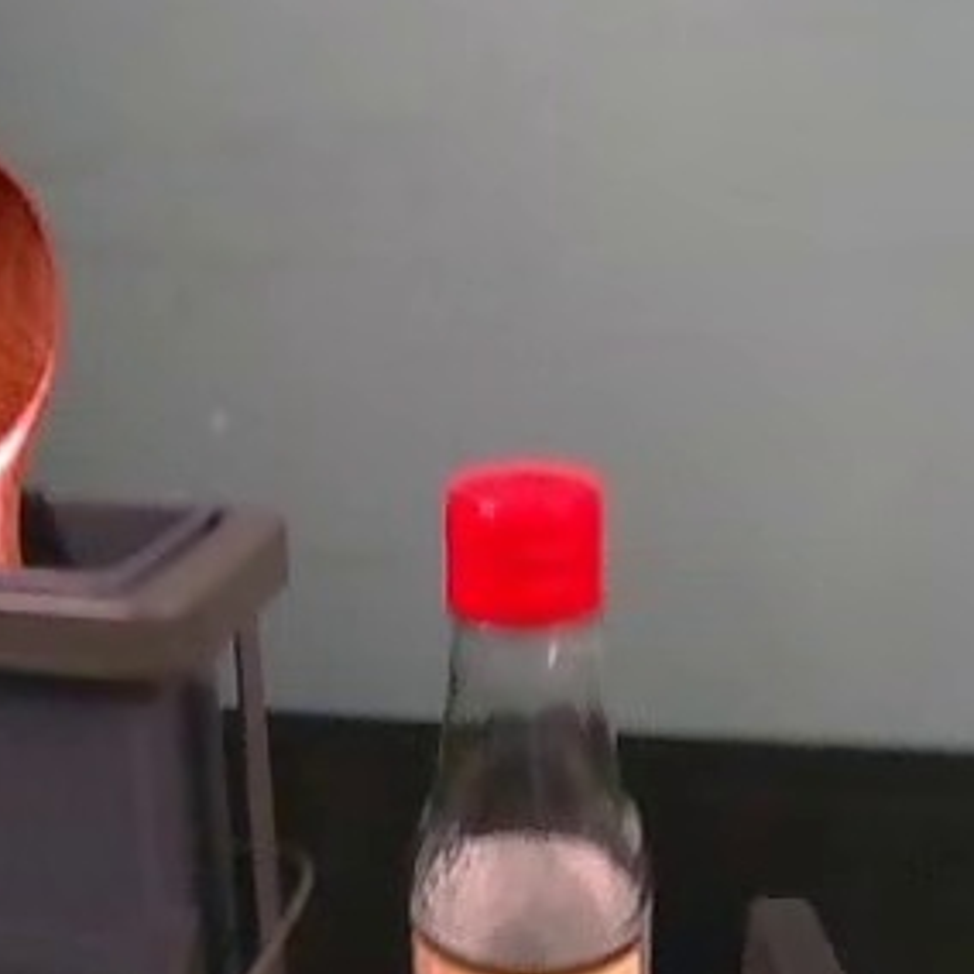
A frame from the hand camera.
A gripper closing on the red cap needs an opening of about 27 millimetres.
